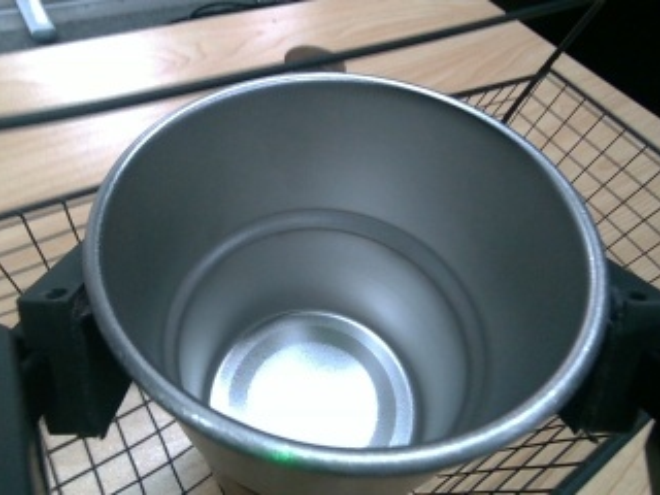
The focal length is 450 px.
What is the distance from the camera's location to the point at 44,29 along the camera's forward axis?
130.2 centimetres

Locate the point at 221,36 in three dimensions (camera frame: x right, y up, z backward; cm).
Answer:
(-8.6, 16.8, -34.8)

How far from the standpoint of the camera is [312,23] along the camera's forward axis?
0.386m

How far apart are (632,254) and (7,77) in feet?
1.364

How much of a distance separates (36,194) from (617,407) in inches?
10.23

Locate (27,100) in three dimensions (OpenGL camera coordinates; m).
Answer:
(-0.190, 0.093, -0.266)

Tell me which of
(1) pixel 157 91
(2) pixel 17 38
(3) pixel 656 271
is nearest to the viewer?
(1) pixel 157 91

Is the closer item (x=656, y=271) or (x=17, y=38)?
(x=656, y=271)

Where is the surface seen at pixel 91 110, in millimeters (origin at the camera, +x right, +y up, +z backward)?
(-59, 34, -106)

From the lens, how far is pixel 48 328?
66mm

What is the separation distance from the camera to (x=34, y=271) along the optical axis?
0.662ft

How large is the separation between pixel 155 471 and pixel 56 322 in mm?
129

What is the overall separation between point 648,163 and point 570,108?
73 mm

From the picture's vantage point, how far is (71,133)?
0.257m

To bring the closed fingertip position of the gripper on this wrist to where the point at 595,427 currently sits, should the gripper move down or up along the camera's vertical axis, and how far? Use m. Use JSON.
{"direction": "down", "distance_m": 0.029}

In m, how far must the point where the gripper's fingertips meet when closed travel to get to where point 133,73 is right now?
0.264

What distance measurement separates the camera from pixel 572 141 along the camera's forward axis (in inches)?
14.11

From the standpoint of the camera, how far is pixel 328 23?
0.392m

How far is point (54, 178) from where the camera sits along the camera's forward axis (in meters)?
0.236

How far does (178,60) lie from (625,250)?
0.329m

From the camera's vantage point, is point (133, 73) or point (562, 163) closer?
point (133, 73)

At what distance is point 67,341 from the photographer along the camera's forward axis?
67mm

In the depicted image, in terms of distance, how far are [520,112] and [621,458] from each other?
0.252 meters

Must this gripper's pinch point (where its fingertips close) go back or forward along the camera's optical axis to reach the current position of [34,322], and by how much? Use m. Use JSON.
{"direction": "back", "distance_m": 0.046}

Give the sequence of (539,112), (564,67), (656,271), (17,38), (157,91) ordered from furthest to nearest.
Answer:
(17,38), (564,67), (539,112), (656,271), (157,91)

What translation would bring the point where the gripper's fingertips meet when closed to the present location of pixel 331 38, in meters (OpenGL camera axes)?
(-0.001, 0.179, -0.267)

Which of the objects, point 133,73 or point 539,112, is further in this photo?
point 539,112
